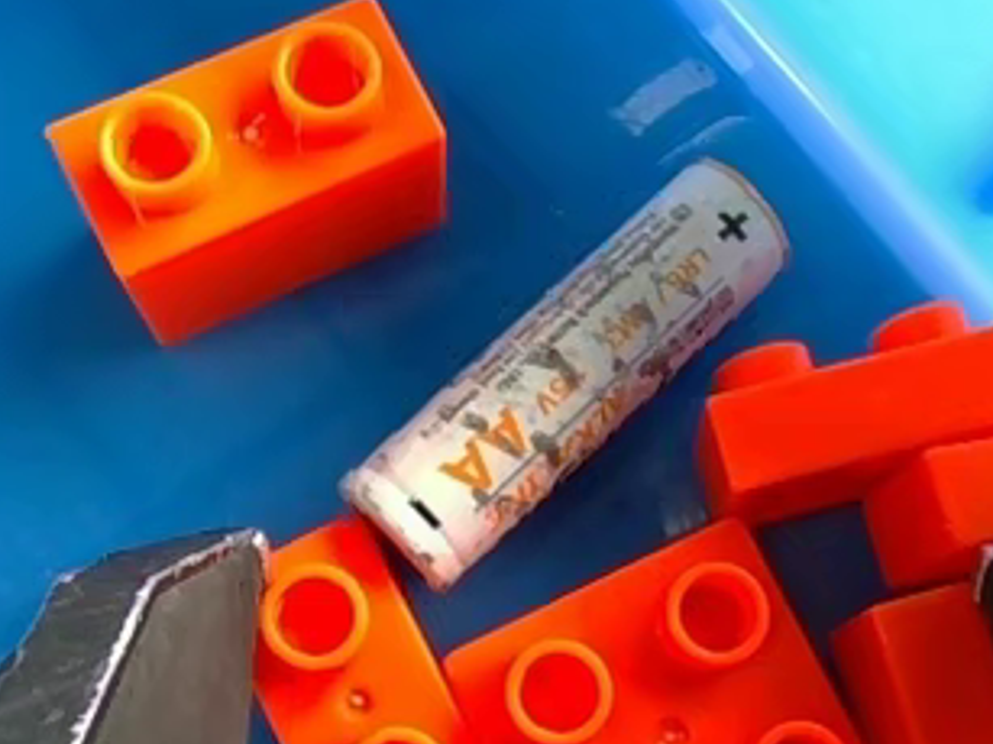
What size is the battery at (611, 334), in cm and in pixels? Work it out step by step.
True span ≈ 4.8 cm
Edge pixels: (392, 538), (762, 195)
Span in the image = sqrt((762 - 392)^2 + (538 - 195)^2) = 505 px
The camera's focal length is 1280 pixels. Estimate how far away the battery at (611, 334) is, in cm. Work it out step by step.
Distance = focal length * true span / span in the image = 1280 * 4.8 / 505 = 12.2 cm
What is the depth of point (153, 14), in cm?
13.1
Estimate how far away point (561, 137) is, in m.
0.131
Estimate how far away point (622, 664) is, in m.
0.112
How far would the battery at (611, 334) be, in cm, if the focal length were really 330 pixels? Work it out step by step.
Distance = focal length * true span / span in the image = 330 * 4.8 / 505 = 3.1 cm
